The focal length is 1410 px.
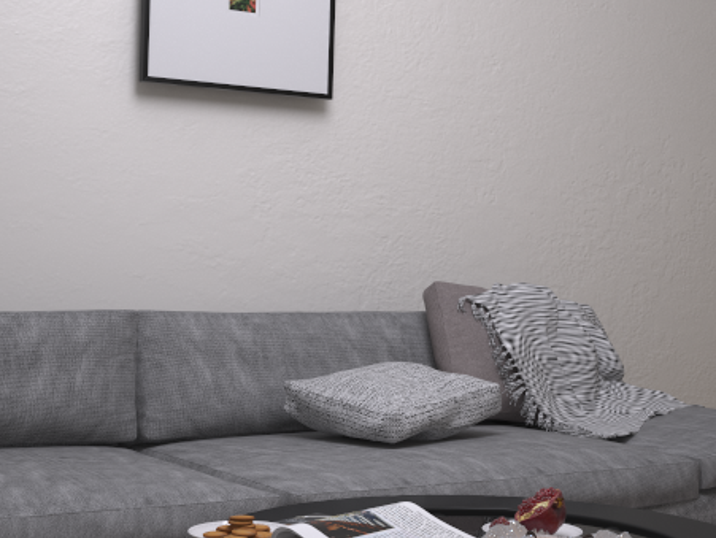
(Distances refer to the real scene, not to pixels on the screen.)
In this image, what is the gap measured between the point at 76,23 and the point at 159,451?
1.16m

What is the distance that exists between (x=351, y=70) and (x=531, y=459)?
1465 mm

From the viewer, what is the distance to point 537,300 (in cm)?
394

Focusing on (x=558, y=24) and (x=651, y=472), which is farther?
(x=558, y=24)

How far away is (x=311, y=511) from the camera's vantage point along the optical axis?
2.49 meters

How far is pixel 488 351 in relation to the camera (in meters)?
3.79

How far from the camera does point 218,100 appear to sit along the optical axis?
3937mm

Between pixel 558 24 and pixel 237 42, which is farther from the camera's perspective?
pixel 558 24

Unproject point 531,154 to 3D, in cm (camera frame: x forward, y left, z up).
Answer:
(449, -56, 37)

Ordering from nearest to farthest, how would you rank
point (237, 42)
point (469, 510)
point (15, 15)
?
point (469, 510)
point (15, 15)
point (237, 42)

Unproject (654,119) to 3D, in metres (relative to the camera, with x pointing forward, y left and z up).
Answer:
(4.75, -1.01, 0.51)

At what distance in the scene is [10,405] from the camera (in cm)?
325

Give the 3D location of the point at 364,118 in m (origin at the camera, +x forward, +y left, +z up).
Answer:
(4.17, -0.02, 0.45)

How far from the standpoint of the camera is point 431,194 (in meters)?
4.30

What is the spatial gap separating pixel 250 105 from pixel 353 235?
19.7 inches

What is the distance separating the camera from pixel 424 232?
14.1 feet

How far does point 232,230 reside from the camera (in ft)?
13.0

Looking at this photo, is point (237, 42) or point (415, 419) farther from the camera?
point (237, 42)

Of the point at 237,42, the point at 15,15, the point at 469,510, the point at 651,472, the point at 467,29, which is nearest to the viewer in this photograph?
the point at 469,510

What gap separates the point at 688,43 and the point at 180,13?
1.92 m

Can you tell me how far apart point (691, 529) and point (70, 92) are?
209 cm

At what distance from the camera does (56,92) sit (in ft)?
12.2

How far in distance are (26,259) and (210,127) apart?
63 cm
